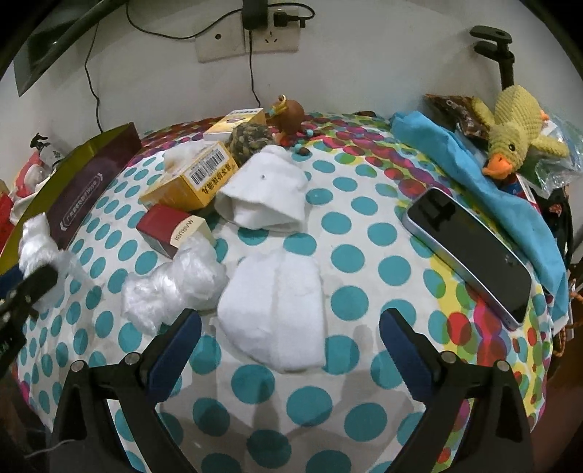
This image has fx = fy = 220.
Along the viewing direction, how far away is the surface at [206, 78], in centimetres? Around 29.0 centimetres
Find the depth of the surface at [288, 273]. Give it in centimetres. Around 10.5 centimetres
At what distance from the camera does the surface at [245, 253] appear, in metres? Around 0.162 metres
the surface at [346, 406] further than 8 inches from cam No
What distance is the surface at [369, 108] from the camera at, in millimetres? Around 327 millimetres
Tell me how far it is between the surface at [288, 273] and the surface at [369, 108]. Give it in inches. Around 14.6 inches
